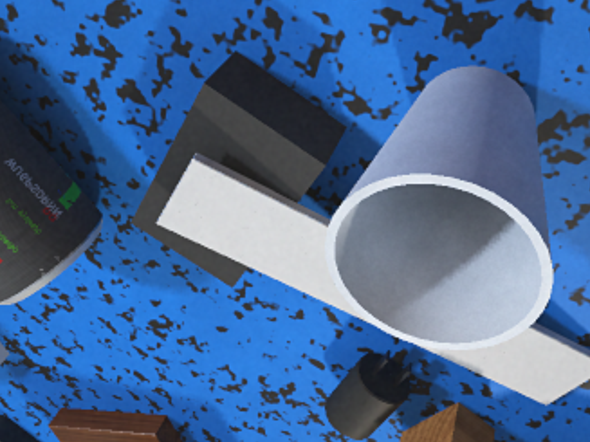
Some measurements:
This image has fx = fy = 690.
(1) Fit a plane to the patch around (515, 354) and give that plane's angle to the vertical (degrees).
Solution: around 80°
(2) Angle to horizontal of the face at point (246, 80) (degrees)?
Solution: around 90°
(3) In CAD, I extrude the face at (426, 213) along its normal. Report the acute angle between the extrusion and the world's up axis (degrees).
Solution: around 83°
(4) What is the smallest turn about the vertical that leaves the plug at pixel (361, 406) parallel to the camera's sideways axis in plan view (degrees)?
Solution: around 67°
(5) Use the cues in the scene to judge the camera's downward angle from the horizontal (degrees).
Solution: around 47°
